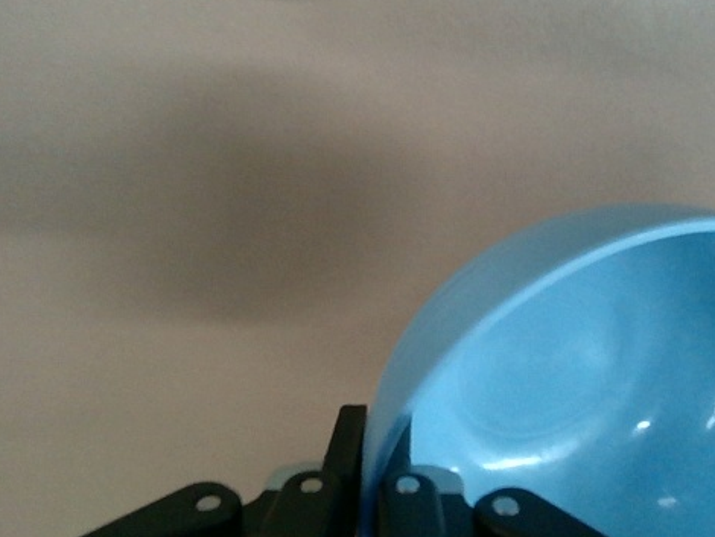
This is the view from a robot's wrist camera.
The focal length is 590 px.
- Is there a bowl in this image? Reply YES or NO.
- YES
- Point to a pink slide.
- I can't tell, because I don't see any pink slide.
